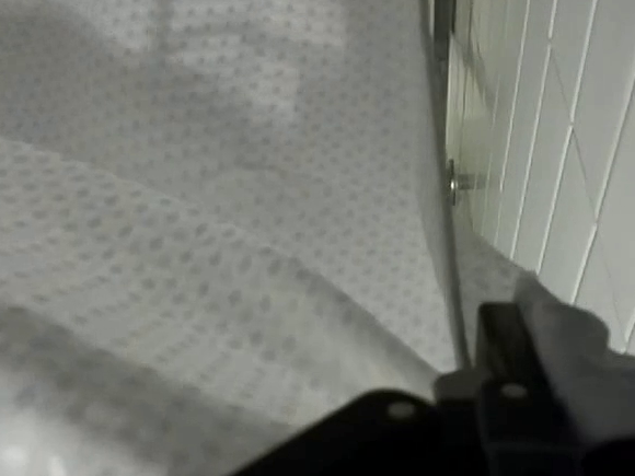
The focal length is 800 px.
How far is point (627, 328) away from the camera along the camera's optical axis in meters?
0.346

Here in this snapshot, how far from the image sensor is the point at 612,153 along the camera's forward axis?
14.38 inches

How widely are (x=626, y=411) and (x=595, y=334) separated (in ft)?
0.104

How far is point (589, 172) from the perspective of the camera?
0.409 m

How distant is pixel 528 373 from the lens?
0.432ft

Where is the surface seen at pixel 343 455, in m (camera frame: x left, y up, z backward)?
(-0.004, -0.030, -0.108)

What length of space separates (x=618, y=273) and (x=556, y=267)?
0.145m

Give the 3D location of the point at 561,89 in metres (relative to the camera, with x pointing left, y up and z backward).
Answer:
(-0.148, 0.090, -0.481)

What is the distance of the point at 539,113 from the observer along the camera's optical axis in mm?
551

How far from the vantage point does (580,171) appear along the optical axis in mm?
435

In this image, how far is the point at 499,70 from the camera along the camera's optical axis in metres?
0.735

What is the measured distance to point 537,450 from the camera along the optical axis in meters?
0.101

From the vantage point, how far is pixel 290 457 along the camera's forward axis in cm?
10.8

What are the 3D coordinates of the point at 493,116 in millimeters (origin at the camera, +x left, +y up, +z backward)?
(-175, 120, -792)

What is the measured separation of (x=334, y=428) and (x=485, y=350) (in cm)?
4.7
